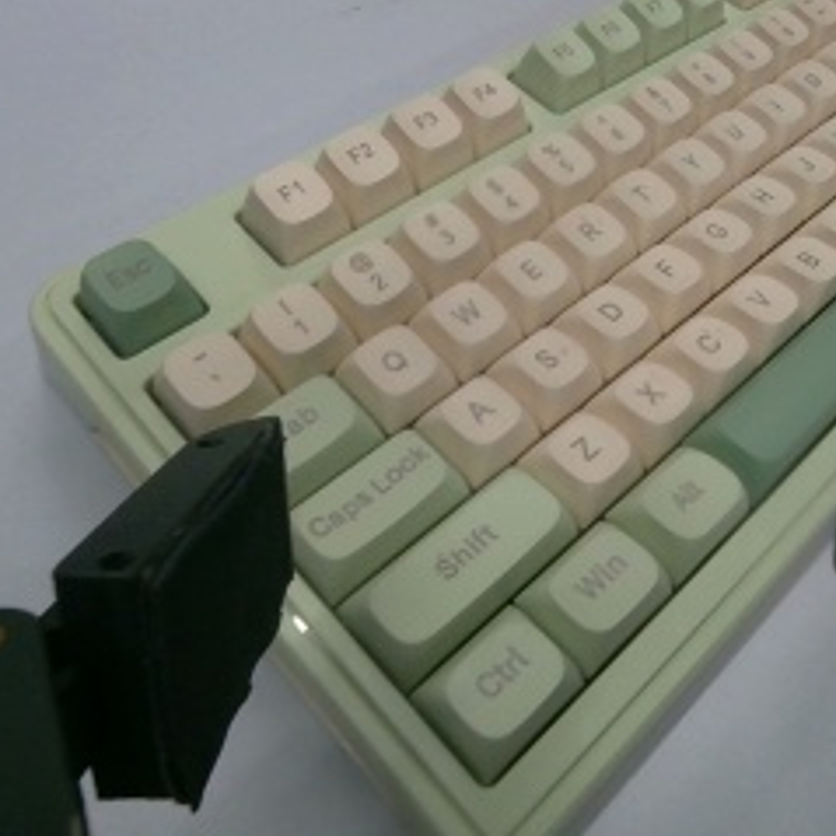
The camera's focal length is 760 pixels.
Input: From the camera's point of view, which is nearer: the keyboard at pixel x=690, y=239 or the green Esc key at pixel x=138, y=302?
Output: the green Esc key
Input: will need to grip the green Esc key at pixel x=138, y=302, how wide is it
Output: 0.7 in
